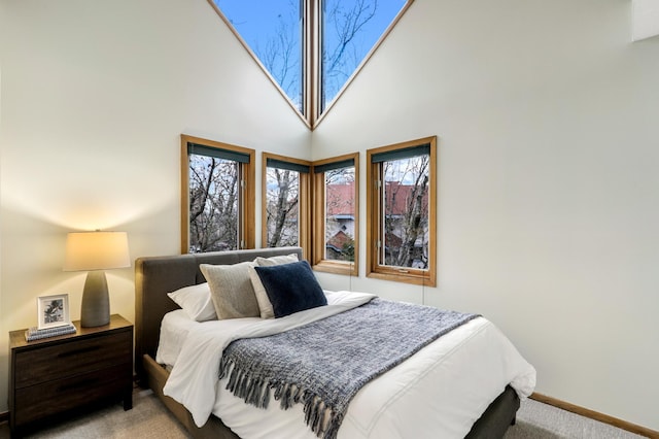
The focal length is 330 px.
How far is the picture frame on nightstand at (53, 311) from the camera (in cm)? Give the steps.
Opposite edges: (53, 294), (53, 326)
True span ≈ 21.7 cm
Span in the image = 326 − 294 = 32 px
Distance from the camera = focal length × true span ÷ span in the image = 330 × 21.7 ÷ 32 = 223.8 cm
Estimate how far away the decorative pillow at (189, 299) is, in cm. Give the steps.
Opposite edges: (168, 297), (209, 286)
True span ≈ 31.7 cm
Span in the image = √((209 − 168)² + (297 − 286)²) = 42 px
Distance from the camera = focal length × true span ÷ span in the image = 330 × 31.7 ÷ 42 = 249.1 cm
